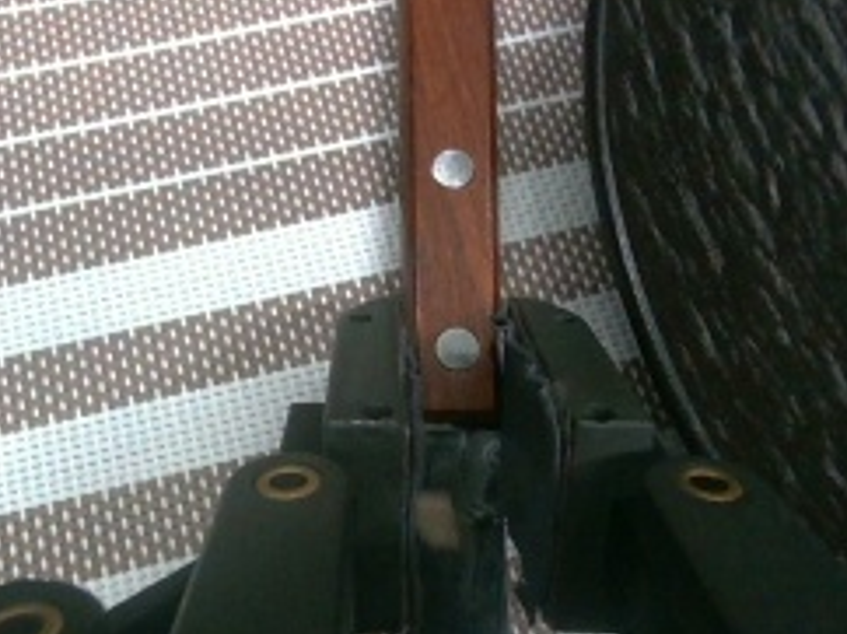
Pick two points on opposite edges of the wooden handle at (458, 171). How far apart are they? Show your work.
Actual span: about 1.2 cm
Endpoints: (406, 172), (494, 171)
Span in pixels = sqrt((494 - 406)^2 + (172 - 171)^2) = 88 px
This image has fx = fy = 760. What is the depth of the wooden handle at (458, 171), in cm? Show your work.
Distance from the camera = focal length * actual span / span in pixels = 760 * 1.2 / 88 = 10.4 cm
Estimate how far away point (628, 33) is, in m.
0.106
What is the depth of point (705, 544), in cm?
6.2
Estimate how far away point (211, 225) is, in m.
0.119
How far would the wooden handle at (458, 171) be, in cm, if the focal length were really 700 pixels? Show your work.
Distance from the camera = focal length * actual span / span in pixels = 700 * 1.2 / 88 = 9.5 cm
